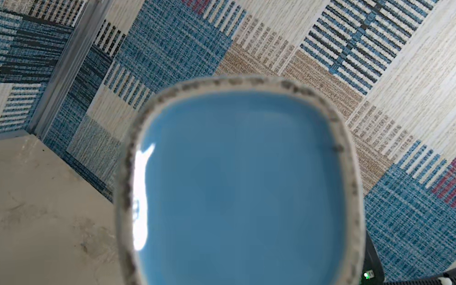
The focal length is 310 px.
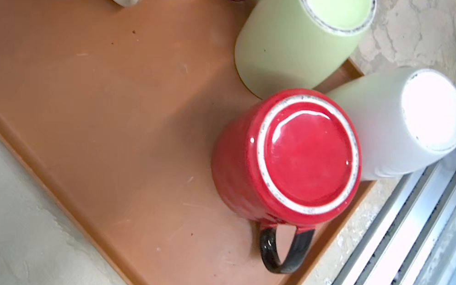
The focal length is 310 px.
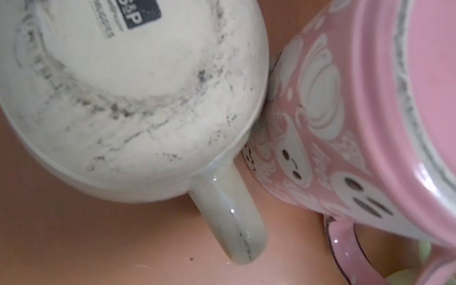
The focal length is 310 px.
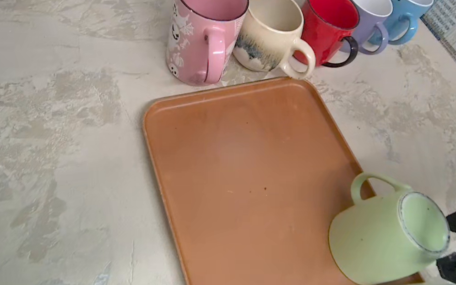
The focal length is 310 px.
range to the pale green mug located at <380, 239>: 30.6 cm
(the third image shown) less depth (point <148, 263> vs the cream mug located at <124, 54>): The cream mug located at <124, 54>
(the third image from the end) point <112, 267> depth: 22.4 cm
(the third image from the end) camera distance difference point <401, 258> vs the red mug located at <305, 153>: 10.9 cm
